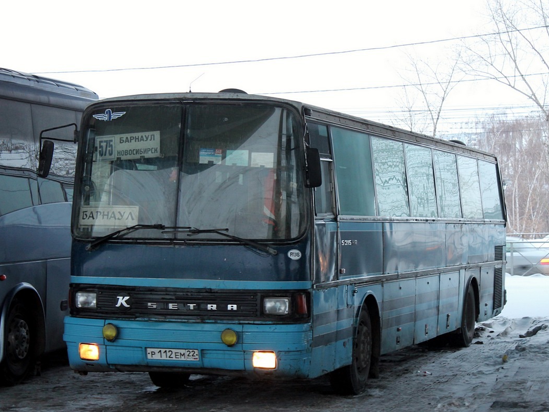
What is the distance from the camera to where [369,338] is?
937 cm

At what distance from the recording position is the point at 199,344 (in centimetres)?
730

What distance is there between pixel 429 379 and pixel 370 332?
50.5 inches

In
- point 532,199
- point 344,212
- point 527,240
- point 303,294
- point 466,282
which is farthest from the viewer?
point 532,199

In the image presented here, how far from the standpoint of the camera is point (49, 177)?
34.3 feet

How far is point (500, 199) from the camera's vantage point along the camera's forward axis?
16364 mm

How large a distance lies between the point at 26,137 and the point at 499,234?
9.56 meters

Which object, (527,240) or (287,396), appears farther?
(527,240)

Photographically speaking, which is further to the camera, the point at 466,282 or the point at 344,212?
the point at 466,282

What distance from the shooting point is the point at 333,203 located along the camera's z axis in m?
8.43

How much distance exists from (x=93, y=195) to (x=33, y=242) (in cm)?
242

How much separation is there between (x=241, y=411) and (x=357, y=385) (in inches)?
64.2

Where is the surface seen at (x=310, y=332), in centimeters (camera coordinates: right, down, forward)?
(32, 113, 741)

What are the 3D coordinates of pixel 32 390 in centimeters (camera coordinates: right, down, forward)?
(-273, 208, 931)

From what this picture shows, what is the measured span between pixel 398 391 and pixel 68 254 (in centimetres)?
455

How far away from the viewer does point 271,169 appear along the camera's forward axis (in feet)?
24.5

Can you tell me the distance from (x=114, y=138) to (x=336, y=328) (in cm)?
285

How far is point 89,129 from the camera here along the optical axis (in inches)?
316

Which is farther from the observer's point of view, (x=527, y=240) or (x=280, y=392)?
(x=527, y=240)

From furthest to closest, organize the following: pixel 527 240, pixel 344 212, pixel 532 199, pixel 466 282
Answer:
pixel 532 199
pixel 527 240
pixel 466 282
pixel 344 212

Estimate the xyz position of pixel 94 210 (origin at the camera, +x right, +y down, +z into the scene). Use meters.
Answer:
(-1.70, 0.04, 7.81)

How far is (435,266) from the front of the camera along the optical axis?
11.9m

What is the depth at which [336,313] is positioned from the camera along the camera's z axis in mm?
8194
